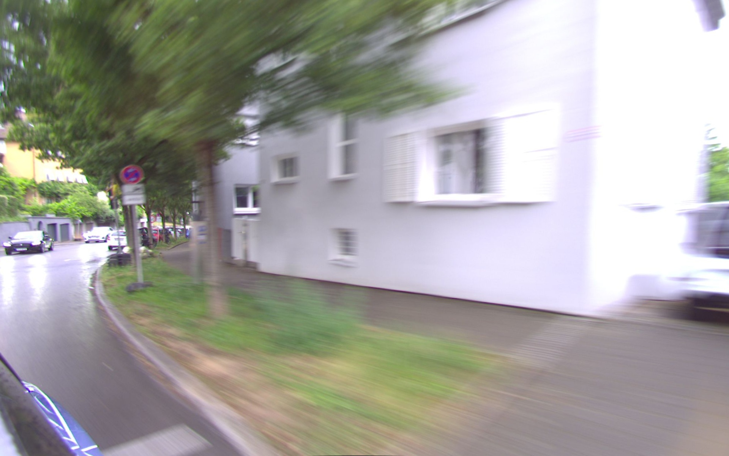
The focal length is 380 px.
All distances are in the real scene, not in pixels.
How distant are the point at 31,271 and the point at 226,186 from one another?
333 inches

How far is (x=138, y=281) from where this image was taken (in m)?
10.5

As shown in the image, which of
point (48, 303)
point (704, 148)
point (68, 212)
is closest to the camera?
point (704, 148)

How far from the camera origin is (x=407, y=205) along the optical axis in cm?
697

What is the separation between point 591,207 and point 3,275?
18.7m

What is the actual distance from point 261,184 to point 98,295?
479 cm

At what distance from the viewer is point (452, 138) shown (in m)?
6.53

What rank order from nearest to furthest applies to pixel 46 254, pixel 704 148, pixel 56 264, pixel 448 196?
pixel 704 148
pixel 448 196
pixel 56 264
pixel 46 254

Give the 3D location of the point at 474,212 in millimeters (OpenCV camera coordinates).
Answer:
(1813, -222, 5959)

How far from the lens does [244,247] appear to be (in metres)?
12.9

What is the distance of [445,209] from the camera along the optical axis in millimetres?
6341

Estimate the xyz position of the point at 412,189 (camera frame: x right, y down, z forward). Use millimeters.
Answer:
(960, -655, 6779)

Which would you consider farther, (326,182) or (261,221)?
(261,221)

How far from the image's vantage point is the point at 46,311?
7.36 m

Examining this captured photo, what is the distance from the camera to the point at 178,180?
9.76 m

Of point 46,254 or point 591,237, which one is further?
point 46,254

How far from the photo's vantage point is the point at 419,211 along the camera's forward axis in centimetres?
675

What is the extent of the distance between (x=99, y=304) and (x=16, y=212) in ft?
131

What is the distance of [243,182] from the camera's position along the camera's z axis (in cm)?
1616

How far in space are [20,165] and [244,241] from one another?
51.3m

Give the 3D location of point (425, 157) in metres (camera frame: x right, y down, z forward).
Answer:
(1.17, -1.19, 6.66)

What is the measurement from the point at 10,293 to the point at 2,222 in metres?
32.6

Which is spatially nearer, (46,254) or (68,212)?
(46,254)
